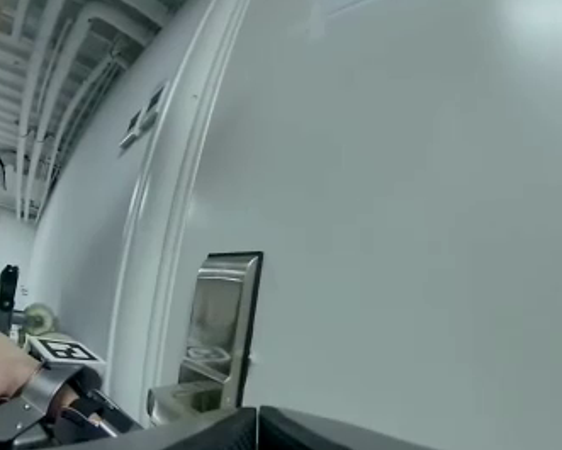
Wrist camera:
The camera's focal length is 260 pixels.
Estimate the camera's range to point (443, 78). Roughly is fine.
It's roughly 7 inches from the lens.
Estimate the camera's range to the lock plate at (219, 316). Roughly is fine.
It's roughly 8 inches from the lens.
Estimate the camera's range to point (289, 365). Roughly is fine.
It's roughly 6 inches from the lens.
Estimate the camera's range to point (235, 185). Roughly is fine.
It's roughly 10 inches from the lens.
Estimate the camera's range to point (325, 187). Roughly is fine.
It's roughly 8 inches from the lens.
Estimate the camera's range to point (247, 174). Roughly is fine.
It's roughly 10 inches from the lens.
